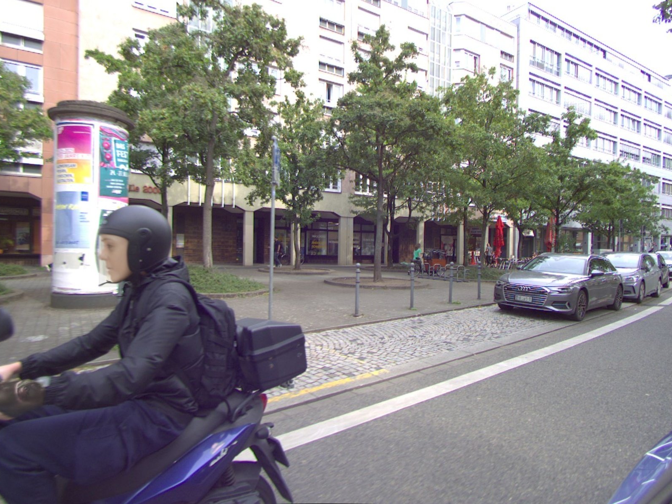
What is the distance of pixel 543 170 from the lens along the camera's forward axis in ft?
66.1

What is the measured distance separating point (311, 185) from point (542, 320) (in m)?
14.2

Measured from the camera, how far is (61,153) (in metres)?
8.42

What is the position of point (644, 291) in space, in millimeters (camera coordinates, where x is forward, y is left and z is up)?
(13050, -9450, -1167)

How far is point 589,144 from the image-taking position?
44325 millimetres

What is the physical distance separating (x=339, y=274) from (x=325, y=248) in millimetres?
11020

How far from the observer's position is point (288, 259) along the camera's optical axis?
2869cm

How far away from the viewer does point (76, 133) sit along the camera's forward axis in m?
8.37

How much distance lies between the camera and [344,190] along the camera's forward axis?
27.8 m

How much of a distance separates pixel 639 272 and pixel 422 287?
659cm

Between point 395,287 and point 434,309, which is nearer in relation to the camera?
point 434,309

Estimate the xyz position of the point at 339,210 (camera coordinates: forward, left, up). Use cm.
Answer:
(2763, -25, 266)

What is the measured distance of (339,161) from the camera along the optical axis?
666 inches

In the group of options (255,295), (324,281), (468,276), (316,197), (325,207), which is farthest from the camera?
(325,207)

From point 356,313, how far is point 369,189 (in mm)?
15846

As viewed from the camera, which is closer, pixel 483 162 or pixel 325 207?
pixel 483 162

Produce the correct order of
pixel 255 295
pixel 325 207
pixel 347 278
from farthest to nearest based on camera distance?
pixel 325 207
pixel 347 278
pixel 255 295

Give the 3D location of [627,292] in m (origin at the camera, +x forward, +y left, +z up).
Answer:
(11.85, -8.13, -1.10)

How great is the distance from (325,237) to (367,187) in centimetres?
775

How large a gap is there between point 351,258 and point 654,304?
17.8 meters

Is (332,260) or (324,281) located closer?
(324,281)

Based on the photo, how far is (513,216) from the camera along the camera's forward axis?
31.6 m

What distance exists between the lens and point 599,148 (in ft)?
149
